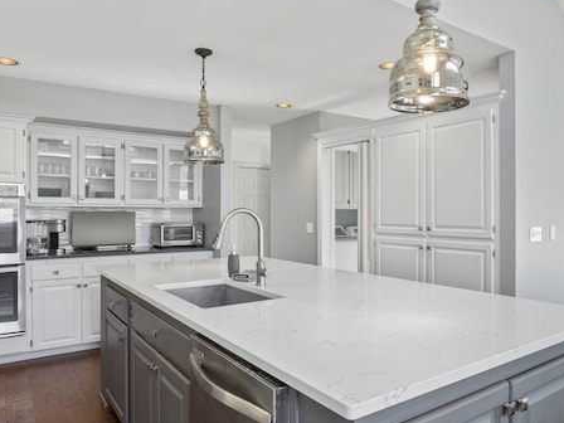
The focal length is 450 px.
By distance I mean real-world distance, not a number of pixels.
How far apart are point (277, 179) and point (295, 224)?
27.6 inches

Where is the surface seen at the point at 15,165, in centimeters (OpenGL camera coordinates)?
(-220, 39, -390)

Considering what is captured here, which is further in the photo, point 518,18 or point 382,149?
point 382,149

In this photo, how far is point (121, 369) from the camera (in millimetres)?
2568

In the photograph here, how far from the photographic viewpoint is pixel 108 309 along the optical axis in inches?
111

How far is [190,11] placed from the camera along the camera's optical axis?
101 inches

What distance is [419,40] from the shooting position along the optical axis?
1.42m

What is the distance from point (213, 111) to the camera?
4.93 metres

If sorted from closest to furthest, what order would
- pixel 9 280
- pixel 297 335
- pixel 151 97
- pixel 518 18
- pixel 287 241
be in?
pixel 297 335 < pixel 518 18 < pixel 9 280 < pixel 151 97 < pixel 287 241

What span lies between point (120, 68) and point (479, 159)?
9.35 feet

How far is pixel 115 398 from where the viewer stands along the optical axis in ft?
9.06

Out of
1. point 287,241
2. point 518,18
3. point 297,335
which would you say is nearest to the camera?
point 297,335

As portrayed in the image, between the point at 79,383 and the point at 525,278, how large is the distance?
3339 millimetres

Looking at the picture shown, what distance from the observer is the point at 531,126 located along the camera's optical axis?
3.06m

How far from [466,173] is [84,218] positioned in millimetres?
3690

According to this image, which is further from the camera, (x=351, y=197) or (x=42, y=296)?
(x=351, y=197)

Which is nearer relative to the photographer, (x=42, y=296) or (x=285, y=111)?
(x=42, y=296)

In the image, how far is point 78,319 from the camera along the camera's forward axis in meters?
4.24

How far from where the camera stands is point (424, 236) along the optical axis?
3576mm

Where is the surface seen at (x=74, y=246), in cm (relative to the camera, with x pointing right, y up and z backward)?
(-205, -34, -467)

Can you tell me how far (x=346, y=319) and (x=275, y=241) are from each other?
4221 mm

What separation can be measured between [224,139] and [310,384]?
4.06 metres

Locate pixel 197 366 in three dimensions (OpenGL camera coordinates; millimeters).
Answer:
(-286, -529, -1577)
